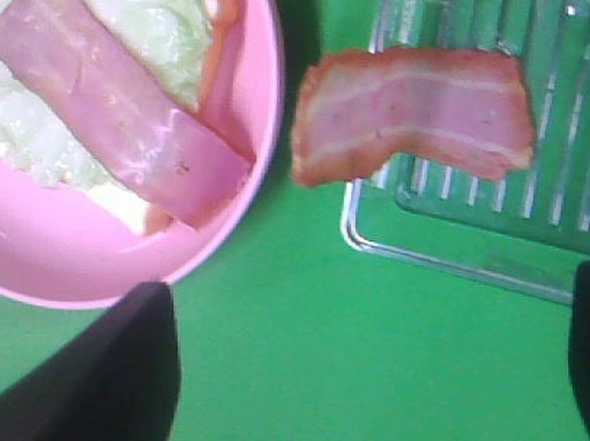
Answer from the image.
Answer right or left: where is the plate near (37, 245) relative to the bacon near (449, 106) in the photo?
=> Left
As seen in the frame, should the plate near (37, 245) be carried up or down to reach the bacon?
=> Up
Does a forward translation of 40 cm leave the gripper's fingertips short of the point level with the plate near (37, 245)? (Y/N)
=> N
